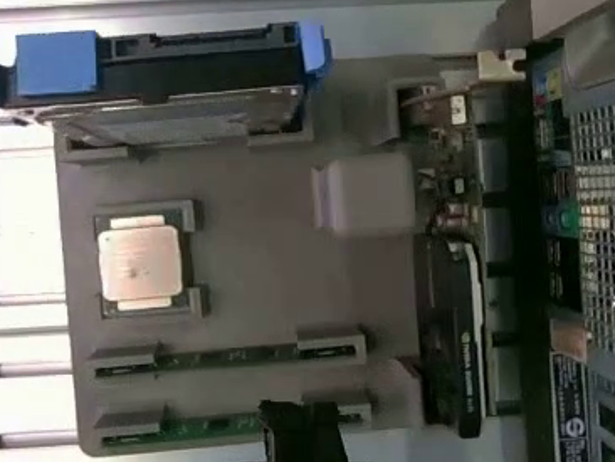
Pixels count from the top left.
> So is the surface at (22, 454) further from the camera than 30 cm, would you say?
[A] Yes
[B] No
[A] Yes
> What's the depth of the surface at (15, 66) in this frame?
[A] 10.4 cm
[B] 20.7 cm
[B] 20.7 cm
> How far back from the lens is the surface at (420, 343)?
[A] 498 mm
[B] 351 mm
[B] 351 mm
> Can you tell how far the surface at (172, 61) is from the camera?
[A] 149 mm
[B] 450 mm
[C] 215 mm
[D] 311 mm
[C] 215 mm
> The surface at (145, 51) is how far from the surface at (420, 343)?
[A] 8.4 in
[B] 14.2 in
[A] 8.4 in
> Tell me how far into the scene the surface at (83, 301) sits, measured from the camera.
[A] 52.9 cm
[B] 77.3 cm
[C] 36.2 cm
[C] 36.2 cm
